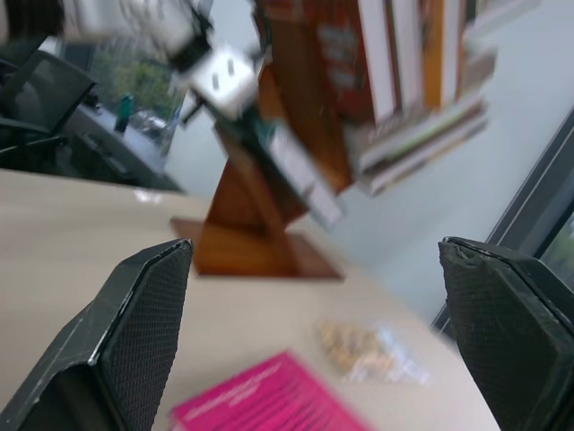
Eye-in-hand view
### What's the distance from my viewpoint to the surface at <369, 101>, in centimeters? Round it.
39 centimeters

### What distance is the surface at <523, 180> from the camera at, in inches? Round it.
28 inches

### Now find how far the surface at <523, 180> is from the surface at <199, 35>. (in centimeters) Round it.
68 centimeters

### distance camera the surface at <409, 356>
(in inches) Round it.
19 inches

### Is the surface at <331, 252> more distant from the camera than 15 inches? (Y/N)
Y

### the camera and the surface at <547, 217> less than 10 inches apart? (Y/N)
N

